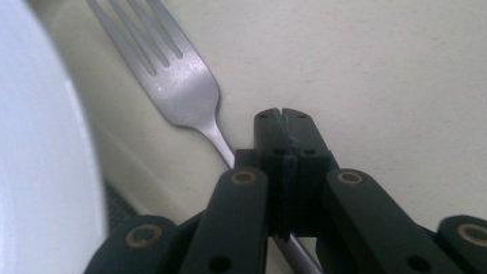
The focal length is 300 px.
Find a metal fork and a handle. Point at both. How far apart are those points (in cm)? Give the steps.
Metal fork: pixel (178, 75), depth: about 10.6 cm
Handle: pixel (305, 271), depth: about 10.2 cm
Gap in the image plane: about 8.3 cm
Depth gap = 10.6 - 10.2 = 0.4 cm
Total distance = sqrt(gap in the image plane^2 + depth gap^2) = sqrt(8.3^2 + 0.4^2) = 8.3 cm
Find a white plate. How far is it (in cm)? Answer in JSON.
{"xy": [21, 178], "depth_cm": 8.3}
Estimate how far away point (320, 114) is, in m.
0.109
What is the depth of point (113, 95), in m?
0.105
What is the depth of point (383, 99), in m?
0.110
